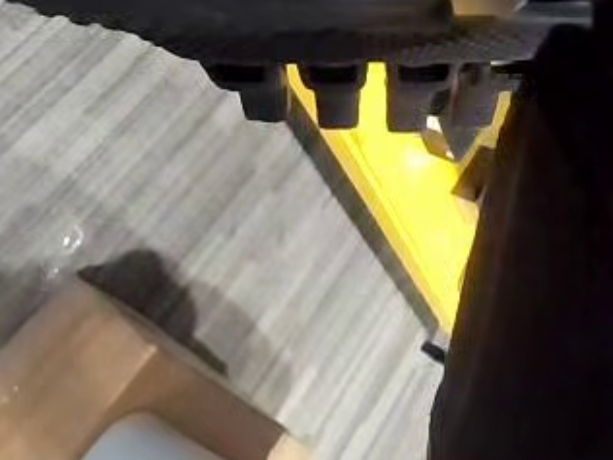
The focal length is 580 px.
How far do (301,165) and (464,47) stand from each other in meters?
1.016

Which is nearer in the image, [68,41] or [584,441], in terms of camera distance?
[584,441]

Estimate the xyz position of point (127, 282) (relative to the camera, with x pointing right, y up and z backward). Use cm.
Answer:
(-26.5, -7.6, -92.4)

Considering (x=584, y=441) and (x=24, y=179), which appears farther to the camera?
(x=24, y=179)

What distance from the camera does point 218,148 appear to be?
0.940 meters

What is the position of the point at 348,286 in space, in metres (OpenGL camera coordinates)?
(0.100, -0.130, -1.360)

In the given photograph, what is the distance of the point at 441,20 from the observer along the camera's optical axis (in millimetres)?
62

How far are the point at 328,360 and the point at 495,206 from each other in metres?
1.386

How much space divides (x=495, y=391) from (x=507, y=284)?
12 mm

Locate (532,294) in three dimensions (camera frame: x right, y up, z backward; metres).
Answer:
(0.023, -0.007, -0.059)

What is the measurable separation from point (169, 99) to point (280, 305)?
0.513 m

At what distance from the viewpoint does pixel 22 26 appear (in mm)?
683

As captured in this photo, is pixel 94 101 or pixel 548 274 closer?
pixel 548 274

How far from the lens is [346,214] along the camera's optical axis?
125.1 centimetres

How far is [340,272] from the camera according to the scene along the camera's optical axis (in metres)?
1.321

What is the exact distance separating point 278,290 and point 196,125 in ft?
1.376

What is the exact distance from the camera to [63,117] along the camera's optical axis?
0.759m

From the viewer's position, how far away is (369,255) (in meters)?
1.377

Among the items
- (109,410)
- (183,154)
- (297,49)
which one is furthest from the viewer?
(183,154)

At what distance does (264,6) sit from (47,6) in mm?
26

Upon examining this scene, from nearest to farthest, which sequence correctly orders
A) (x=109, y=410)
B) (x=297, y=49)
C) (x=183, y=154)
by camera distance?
(x=297, y=49), (x=109, y=410), (x=183, y=154)

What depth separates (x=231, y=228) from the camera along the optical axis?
103.1cm

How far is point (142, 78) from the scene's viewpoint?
2.644 ft
